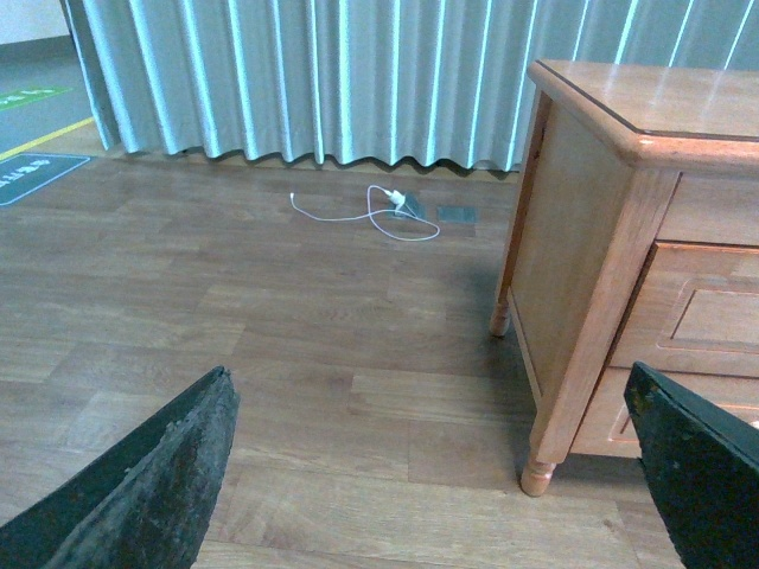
How big is the sideways gap from the hand to the drawer at x=713, y=208, and which way? Roughly is fine.
Right: 280 millimeters
how far forward must the claw go to be level with the drawer at x=713, y=208
Roughly is fine.
309 millimeters
